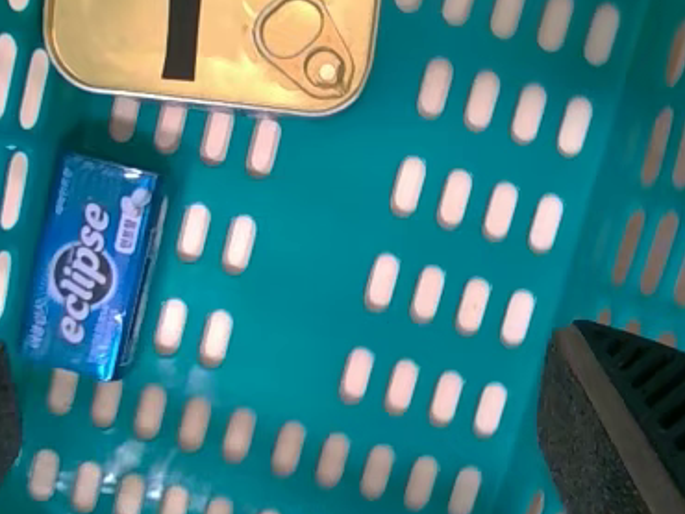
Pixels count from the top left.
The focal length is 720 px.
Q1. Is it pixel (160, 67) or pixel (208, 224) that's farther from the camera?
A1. pixel (208, 224)

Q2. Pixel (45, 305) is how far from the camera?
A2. approximately 0.253 meters

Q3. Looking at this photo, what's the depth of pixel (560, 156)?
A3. approximately 0.272 meters

